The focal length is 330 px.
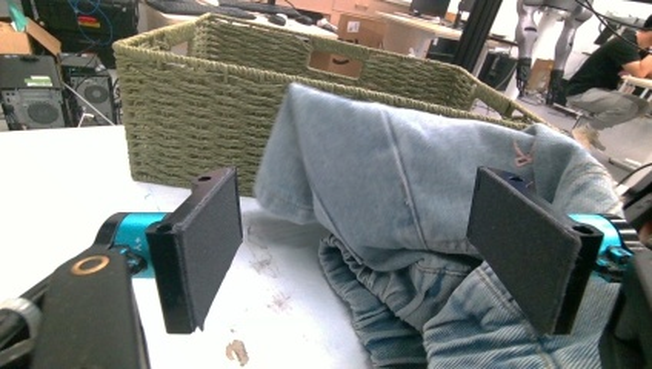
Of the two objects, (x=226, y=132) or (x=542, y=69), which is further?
(x=542, y=69)

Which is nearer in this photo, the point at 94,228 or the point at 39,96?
the point at 94,228

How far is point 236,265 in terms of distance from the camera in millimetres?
247

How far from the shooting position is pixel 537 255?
3.03 inches

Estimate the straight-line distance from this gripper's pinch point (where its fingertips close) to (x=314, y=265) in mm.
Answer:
162

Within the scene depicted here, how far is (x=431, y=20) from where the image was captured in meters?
2.684

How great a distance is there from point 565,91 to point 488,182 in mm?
3295

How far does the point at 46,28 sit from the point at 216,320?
267.3cm

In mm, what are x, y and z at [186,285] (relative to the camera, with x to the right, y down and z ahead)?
(-30, 22, 71)

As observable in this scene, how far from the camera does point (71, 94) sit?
1298 mm

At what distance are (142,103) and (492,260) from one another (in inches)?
11.00

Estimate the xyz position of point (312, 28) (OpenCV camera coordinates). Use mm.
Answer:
(-66, -773, 1653)

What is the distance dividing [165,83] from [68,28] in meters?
2.529

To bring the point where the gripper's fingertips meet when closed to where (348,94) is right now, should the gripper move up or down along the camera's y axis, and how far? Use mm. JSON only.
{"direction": "up", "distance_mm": 80}

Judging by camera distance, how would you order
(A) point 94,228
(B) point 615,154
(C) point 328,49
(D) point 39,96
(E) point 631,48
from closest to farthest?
1. (A) point 94,228
2. (C) point 328,49
3. (D) point 39,96
4. (E) point 631,48
5. (B) point 615,154

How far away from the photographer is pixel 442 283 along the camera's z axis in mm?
195

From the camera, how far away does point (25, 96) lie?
1.116m

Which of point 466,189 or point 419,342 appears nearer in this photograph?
point 466,189

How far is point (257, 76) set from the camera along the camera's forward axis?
26.0 centimetres

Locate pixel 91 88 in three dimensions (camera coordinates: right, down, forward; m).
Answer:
(-0.961, -0.392, 1.355)

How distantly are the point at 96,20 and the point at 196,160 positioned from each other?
252.2cm

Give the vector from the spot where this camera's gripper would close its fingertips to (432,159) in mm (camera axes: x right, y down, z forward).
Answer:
(50, -21, 71)

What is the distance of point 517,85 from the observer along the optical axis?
198.6cm

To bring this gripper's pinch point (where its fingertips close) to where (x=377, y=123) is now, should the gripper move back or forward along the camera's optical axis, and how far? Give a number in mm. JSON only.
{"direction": "forward", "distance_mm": 73}

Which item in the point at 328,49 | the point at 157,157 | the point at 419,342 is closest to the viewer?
the point at 419,342

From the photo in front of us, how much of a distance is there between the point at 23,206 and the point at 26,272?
79 mm

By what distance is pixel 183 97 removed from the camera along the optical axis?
0.268 m
